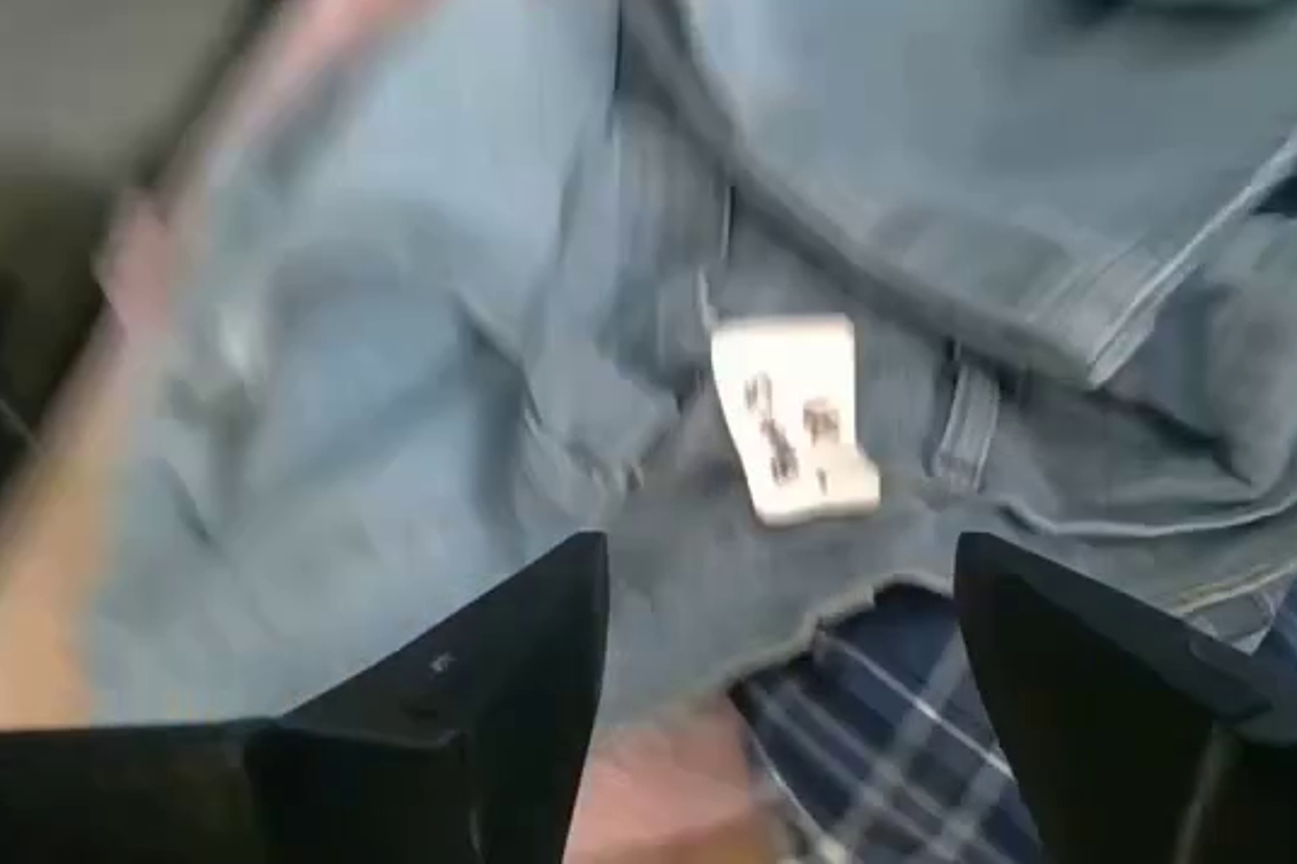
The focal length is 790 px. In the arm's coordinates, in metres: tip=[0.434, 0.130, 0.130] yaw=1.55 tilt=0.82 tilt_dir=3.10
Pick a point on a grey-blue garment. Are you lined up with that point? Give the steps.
Grey-blue garment: at (969, 170)
Going straight down, the gripper lands at: (761, 658)
Gap right in the picture ≈ 0.053 m
Gap up in the picture ≈ 0.115 m
Picture right, in the arm's axes = (cos(yaw), sin(yaw)) = (cos(1.55), sin(1.55)) = (0.021, 1.000)
Picture up, in the arm's axes = (-sin(yaw), cos(yaw)) = (-1.000, 0.021)
Move = gap right × picture right + gap up × picture up = 0.053 × (0.021, 1.000) + 0.115 × (-1.000, 0.021) = (-0.114, 0.055) m
Target = tip + move = (0.434, 0.130) + (-0.114, 0.055) = (0.320, 0.185) m
Distance to move = √((-0.114)² + 0.055²) = 0.127 m
Lined up (within 0.02 m)? 0.127 ≥ 0.02, so no
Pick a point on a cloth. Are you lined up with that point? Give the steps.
Cloth: at (867, 720)
Going straight down, the gripper lands at: (761, 658)
Gap right in the picture ≈ 0.023 m
Gap up in the picture ≈ -0.013 m
Picture right, in the arm's axes = (cos(yaw), sin(yaw)) = (cos(1.55), sin(1.55)) = (0.021, 1.000)
Picture up, in the arm's axes = (-sin(yaw), cos(yaw)) = (-1.000, 0.021)
Move = gap right × picture right + gap up × picture up = 0.023 × (0.021, 1.000) + (-0.013) × (-1.000, 0.021) = (0.013, 0.023) m
Target = tip + move = (0.434, 0.130) + (0.013, 0.023) = (0.447, 0.153) m
Distance to move = √(0.013² + 0.023²) = 0.026 m
Lined up (within 0.02 m)? 0.026 ≥ 0.02, so no
